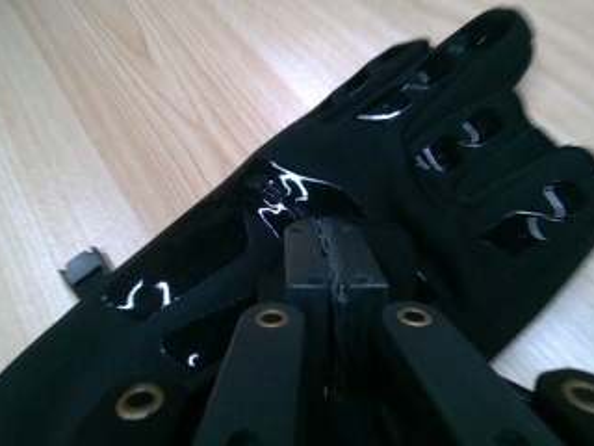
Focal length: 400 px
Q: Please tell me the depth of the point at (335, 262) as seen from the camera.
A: 81 mm, roughly.
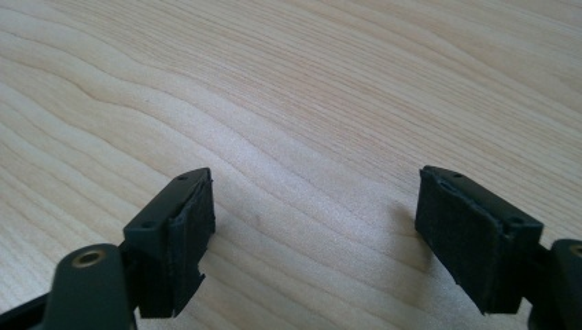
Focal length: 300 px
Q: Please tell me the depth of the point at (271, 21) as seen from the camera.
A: 161 mm, roughly.
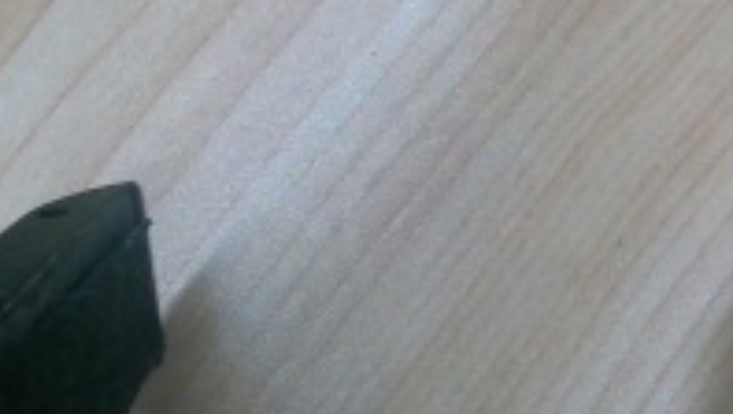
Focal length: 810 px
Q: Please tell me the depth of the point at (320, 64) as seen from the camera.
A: 116 mm, roughly.
